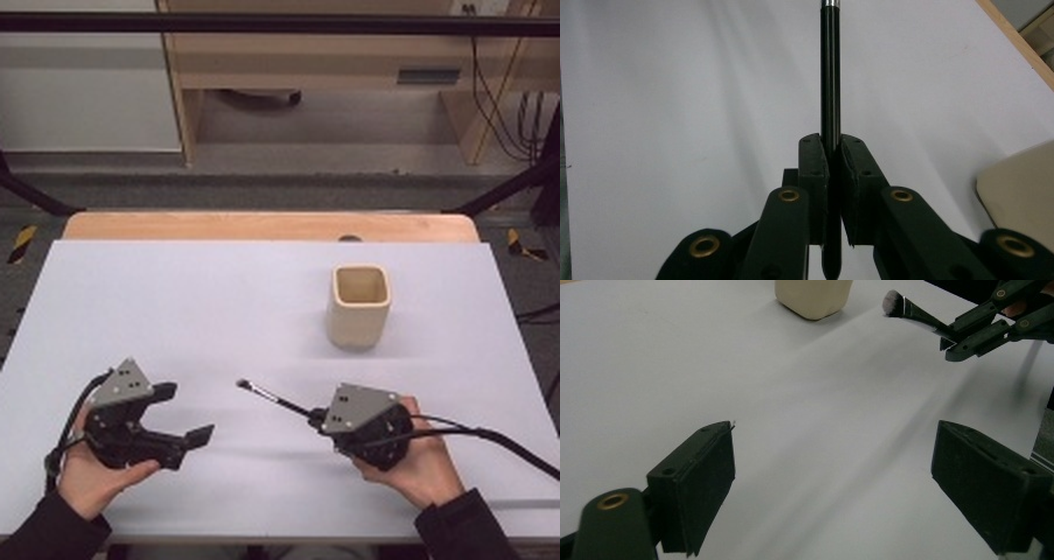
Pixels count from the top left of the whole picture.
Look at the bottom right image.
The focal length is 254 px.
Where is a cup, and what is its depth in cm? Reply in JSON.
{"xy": [811, 295], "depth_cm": 29.7}
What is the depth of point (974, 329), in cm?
18.6
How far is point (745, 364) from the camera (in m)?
0.261
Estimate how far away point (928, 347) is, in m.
0.334
